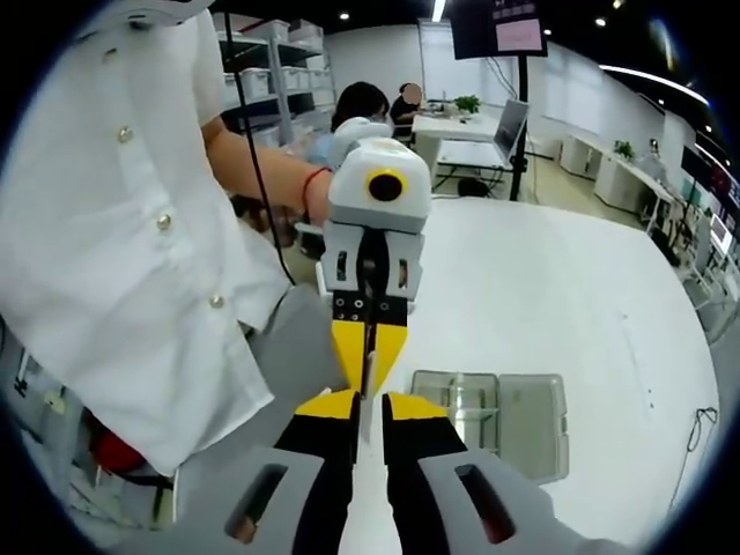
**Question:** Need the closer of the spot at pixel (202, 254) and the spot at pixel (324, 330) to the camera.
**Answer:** The spot at pixel (202, 254)

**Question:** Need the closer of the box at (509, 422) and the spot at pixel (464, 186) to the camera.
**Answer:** The box at (509, 422)

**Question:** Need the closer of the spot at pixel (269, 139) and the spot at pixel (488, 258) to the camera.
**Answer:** The spot at pixel (488, 258)

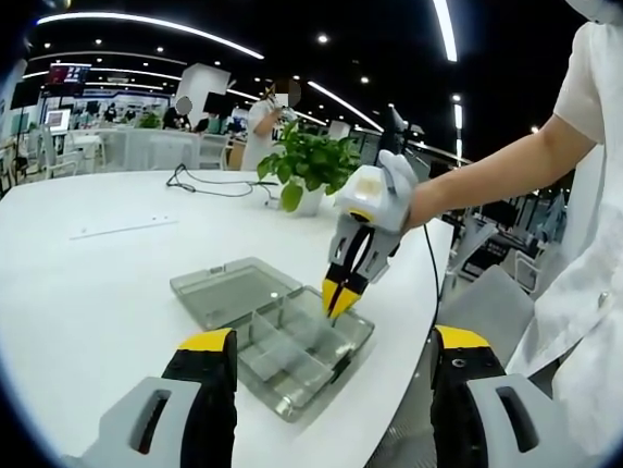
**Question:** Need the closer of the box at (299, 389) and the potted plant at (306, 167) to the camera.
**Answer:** The box

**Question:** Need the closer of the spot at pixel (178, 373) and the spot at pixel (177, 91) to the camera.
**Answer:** The spot at pixel (178, 373)

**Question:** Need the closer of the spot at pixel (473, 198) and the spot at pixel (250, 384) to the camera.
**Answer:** The spot at pixel (250, 384)

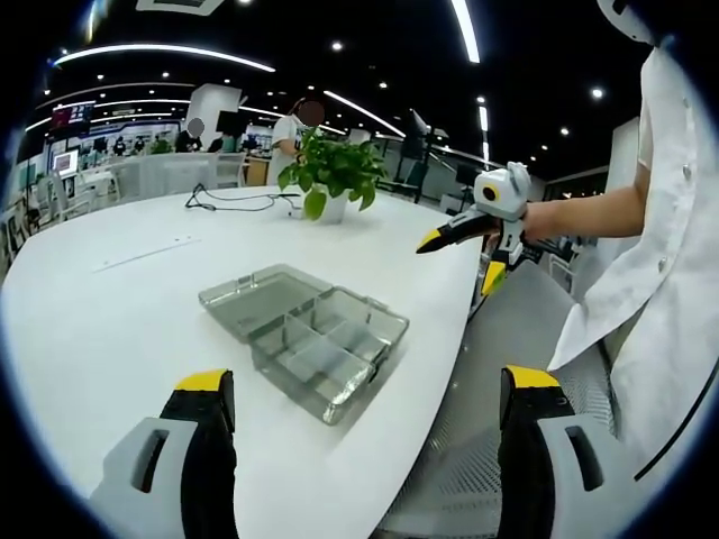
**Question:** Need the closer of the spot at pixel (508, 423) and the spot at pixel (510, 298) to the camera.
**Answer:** The spot at pixel (508, 423)

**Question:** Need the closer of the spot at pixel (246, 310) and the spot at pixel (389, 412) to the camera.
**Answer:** The spot at pixel (389, 412)

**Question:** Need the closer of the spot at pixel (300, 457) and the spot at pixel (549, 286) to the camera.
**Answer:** The spot at pixel (300, 457)

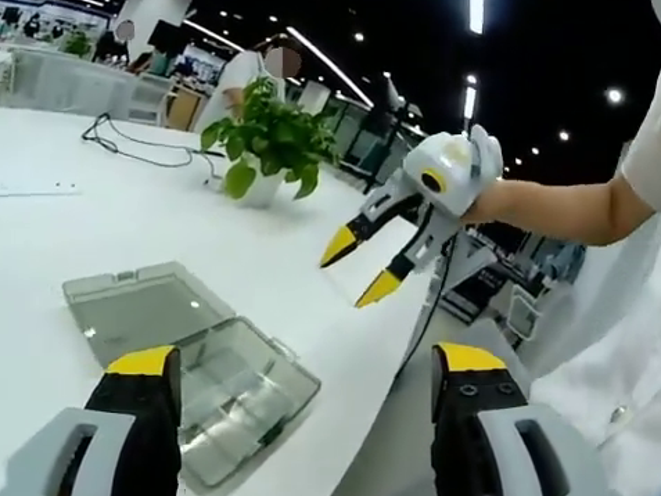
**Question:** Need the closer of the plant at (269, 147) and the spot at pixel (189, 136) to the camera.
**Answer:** The plant at (269, 147)

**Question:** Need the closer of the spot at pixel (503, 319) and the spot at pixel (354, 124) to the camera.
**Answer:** The spot at pixel (503, 319)

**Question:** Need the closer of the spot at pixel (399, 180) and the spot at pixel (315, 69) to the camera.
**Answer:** The spot at pixel (399, 180)

